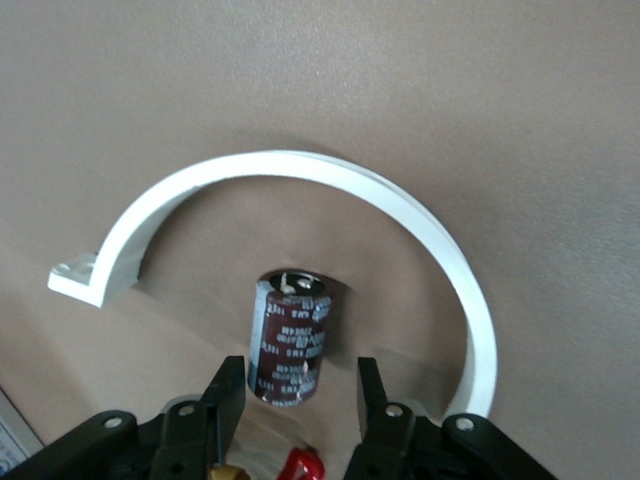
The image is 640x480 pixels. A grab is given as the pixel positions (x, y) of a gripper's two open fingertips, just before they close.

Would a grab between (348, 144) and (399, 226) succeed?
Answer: No

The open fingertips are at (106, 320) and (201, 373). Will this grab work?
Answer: No

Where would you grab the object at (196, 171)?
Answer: [[303, 203], [326, 120]]

